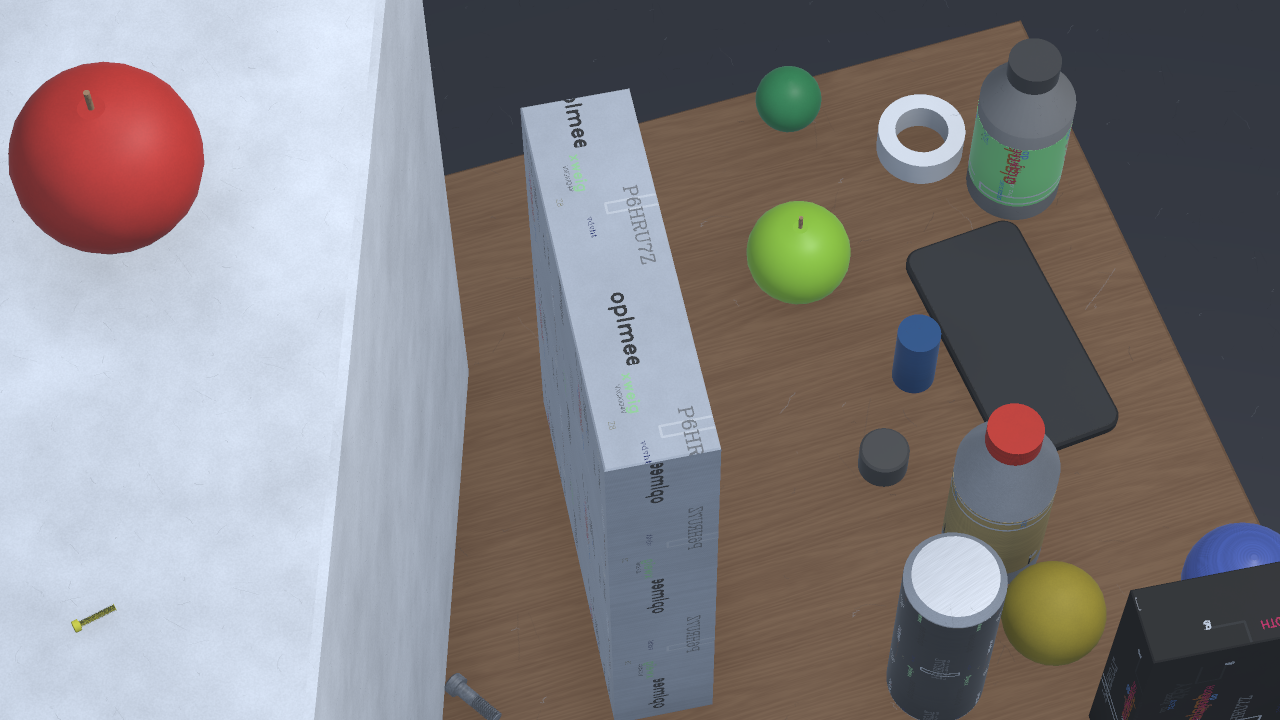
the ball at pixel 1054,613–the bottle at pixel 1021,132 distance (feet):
1
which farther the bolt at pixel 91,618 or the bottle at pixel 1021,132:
bottle
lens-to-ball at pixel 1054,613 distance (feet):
5
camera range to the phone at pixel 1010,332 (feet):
5
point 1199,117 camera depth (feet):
9
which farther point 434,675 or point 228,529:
point 434,675
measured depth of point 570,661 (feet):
5
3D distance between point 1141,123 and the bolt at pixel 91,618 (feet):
6
